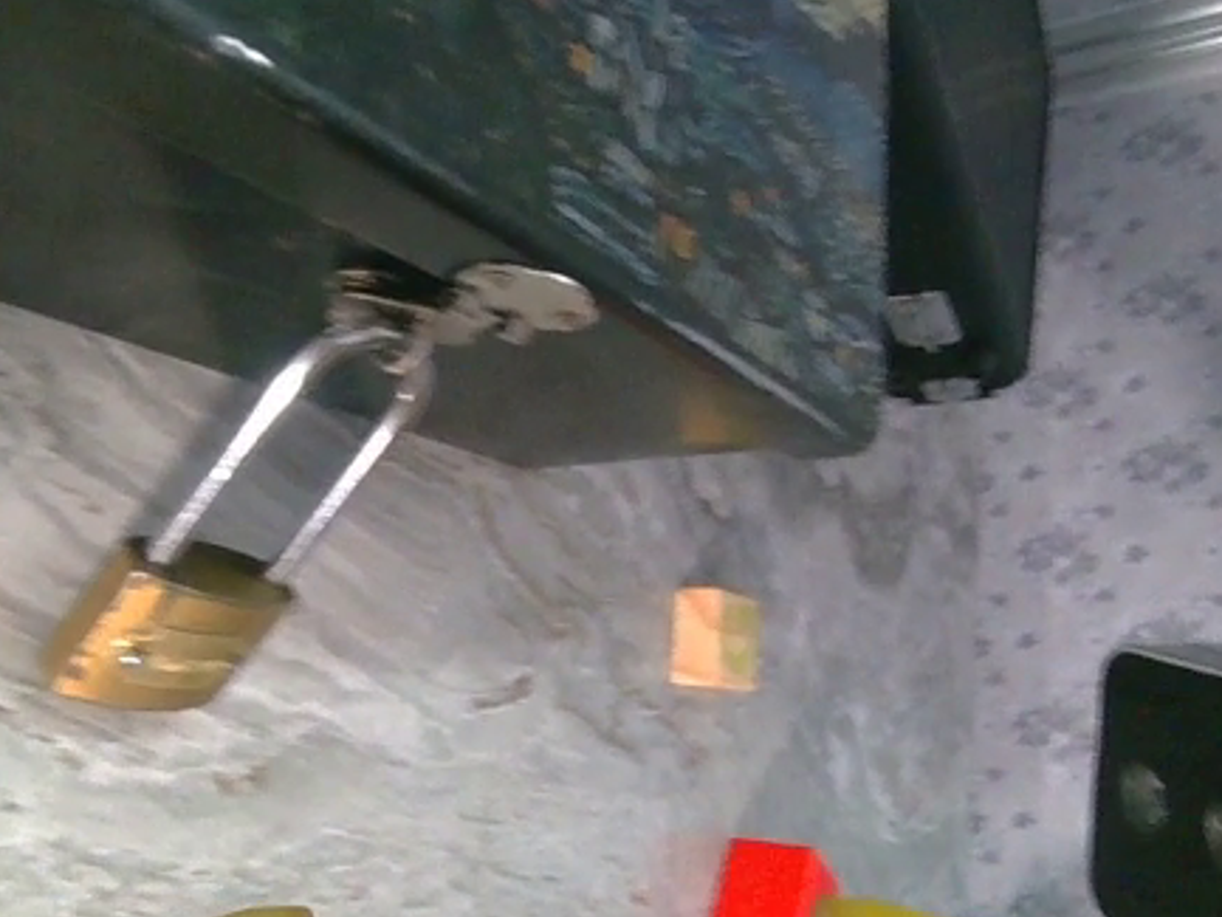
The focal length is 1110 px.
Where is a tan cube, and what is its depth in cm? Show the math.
Location: (712, 622)
Endpoints: (713, 686), (718, 588)
Span in the image = √((718 − 713)² + (686 − 588)²) = 98 px
Physical span ≈ 3.0 cm
Depth = focal length × physical span / span in the image = 1110 × 3.0 / 98 = 34.0 cm
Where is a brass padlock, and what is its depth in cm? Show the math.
Location: (167, 622)
Endpoints: (100, 702), (404, 334)
Span in the image = √((404 − 100)² + (702 − 334)²) = 477 px
Physical span ≈ 7.1 cm
Depth = focal length × physical span / span in the image = 1110 × 7.1 / 477 = 16.5 cm
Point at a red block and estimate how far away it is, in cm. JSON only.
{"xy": [769, 890], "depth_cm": 35.1}
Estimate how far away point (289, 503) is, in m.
0.210
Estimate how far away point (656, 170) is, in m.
0.152
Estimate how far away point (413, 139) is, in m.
0.110
